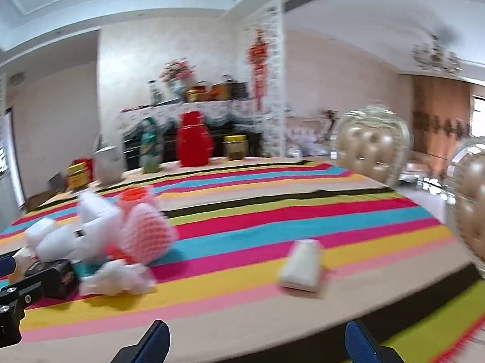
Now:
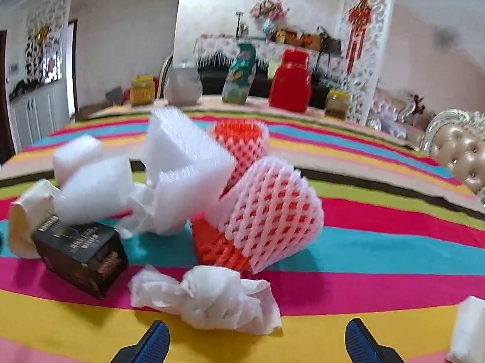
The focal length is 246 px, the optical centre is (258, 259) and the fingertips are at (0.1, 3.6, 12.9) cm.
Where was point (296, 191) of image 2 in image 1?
[151, 222]
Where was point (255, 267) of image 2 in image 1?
[139, 264]
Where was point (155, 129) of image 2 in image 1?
[81, 205]
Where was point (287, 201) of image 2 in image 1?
[148, 229]
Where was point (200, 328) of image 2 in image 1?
[112, 295]
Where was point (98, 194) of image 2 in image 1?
[58, 246]
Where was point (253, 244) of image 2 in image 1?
[135, 252]
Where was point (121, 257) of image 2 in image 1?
[74, 274]
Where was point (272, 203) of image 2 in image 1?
[140, 231]
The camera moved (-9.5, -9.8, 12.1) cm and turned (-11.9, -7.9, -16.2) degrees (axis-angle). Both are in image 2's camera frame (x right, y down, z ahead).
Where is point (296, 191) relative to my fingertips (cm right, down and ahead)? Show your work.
Match in image 1: (151, 222)
Lens distortion: too large to triangulate
Depth ≈ 16.2 cm
Right of the camera ≈ 2.6 cm
Down from the camera ≈ -4.6 cm
Offset = (right, down, depth) − fingertips = (2.6, -4.6, 16.2) − (0.1, 3.6, 12.9) = (2.5, -8.2, 3.3) cm
Would the fingertips close on that exact spot? no
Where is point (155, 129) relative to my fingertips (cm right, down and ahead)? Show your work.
Match in image 1: (81, 205)
Lens distortion: too large to triangulate
Depth ≈ 15.6 cm
Right of the camera ≈ -7.9 cm
Down from the camera ≈ -9.9 cm
Offset = (right, down, depth) − fingertips = (-7.9, -9.9, 15.6) − (0.1, 3.6, 12.9) = (-8.0, -13.5, 2.7) cm
Would the fingertips close on that exact spot? no
